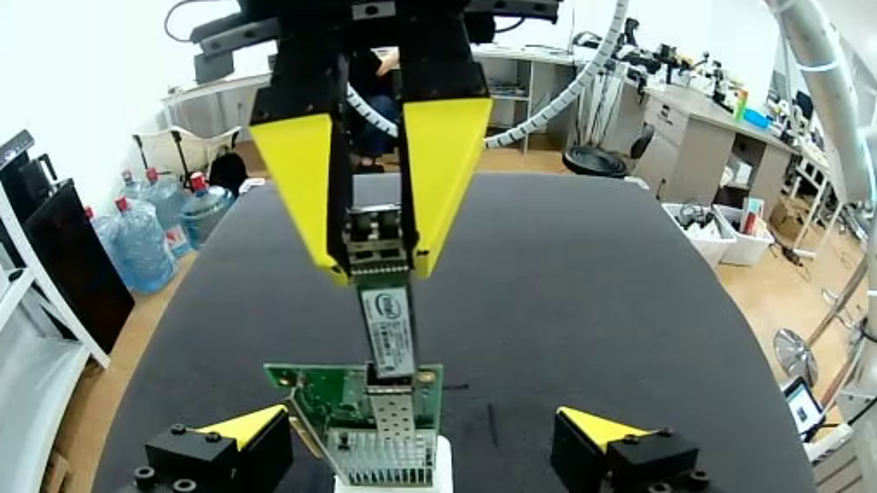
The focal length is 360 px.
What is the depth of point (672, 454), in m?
0.060
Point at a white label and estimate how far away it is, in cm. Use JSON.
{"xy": [386, 307], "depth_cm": 10.8}
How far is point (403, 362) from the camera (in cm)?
12.3
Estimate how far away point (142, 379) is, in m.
0.275
